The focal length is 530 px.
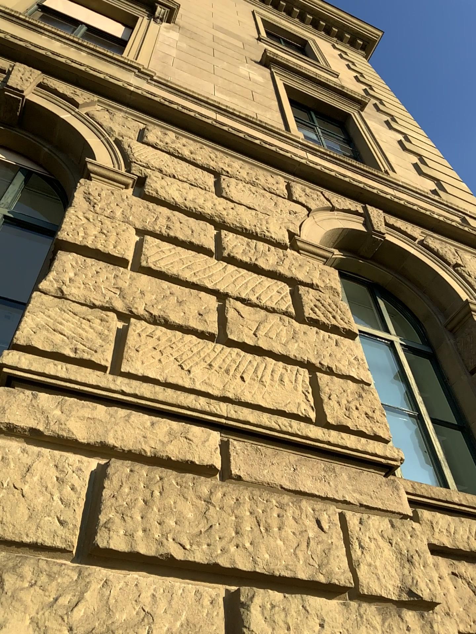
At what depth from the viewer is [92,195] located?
412 centimetres

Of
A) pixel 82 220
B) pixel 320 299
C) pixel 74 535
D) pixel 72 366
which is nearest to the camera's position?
pixel 74 535

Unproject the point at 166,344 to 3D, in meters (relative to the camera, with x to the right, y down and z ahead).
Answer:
(-0.44, 0.20, 3.25)

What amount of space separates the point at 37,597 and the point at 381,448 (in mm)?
2184

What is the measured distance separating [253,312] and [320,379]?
0.69m

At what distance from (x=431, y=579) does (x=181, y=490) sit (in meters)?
1.41

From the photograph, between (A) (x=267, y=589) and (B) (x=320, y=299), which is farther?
(B) (x=320, y=299)

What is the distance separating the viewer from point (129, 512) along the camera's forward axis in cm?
231

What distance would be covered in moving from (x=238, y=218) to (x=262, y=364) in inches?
74.4

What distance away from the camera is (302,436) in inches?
124

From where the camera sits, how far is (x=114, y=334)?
3.12 m

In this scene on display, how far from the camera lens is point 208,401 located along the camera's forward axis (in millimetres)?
3070

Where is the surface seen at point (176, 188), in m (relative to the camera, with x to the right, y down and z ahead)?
(-0.55, -1.12, 4.81)

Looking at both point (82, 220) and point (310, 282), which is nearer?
point (82, 220)

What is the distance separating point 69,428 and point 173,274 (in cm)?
157

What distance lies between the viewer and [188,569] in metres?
2.30

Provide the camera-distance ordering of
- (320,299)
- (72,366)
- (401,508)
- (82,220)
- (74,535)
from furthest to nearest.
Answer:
(320,299) > (82,220) > (401,508) > (72,366) > (74,535)

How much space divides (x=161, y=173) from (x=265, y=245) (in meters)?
1.18

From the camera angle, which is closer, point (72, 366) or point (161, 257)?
point (72, 366)

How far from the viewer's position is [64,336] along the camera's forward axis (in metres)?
2.95

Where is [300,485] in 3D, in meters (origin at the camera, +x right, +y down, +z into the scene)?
(0.35, 0.96, 2.92)

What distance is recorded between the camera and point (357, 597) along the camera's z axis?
2.51 metres

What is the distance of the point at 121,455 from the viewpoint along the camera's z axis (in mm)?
2596
